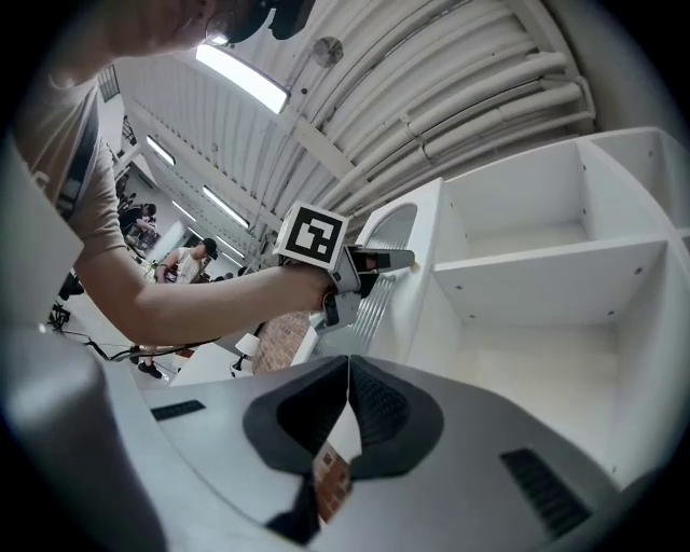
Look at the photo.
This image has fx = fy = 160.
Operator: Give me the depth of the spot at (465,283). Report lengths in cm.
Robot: 24.8 centimetres.
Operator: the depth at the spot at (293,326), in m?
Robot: 1.355 metres.
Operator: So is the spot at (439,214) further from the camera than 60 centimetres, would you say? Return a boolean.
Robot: False
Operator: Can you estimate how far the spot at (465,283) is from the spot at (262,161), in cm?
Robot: 256.2 centimetres.
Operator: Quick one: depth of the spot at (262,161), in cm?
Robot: 177.6 centimetres.
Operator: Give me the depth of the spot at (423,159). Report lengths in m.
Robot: 0.804 metres.
